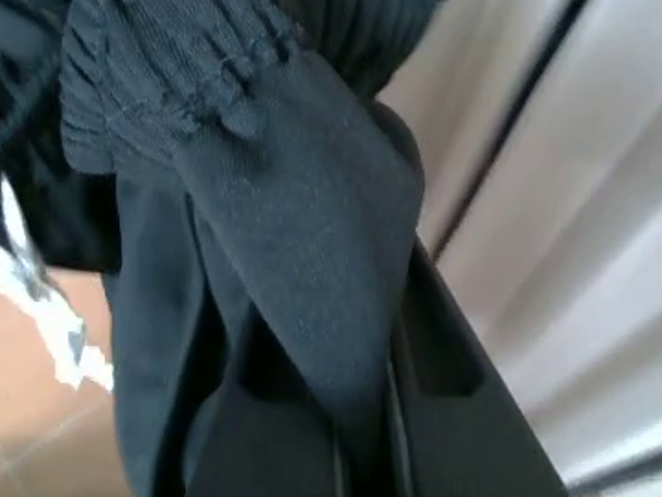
**What's the camera depth reading for the point at (616, 245)?**
75.2 centimetres.

**how far away is the point at (618, 201) from the camera in this shot**
71.2 centimetres.

**What's the front-to-back distance from the point at (567, 299) to the point at (502, 346), relative to the camera?**
22.0 centimetres.

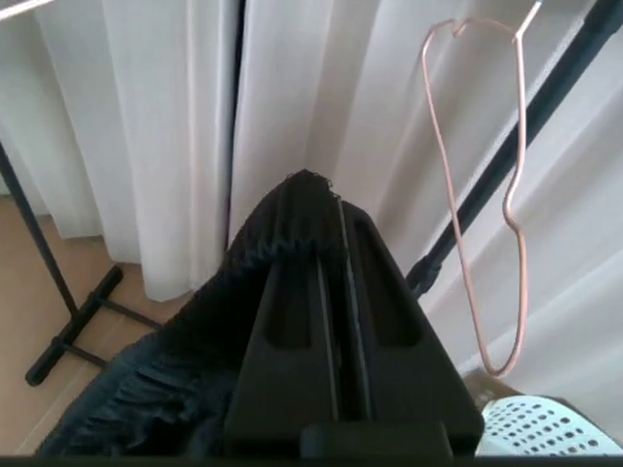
**What's the camera depth reading for the point at (364, 78)?**
54.7 centimetres.

**how far away is the point at (604, 265) from the camera in this shot**
64.3 centimetres.

**What's the front-to-back distance from the point at (439, 142) to the point at (149, 227), relative to the camera?**
44.9 centimetres.

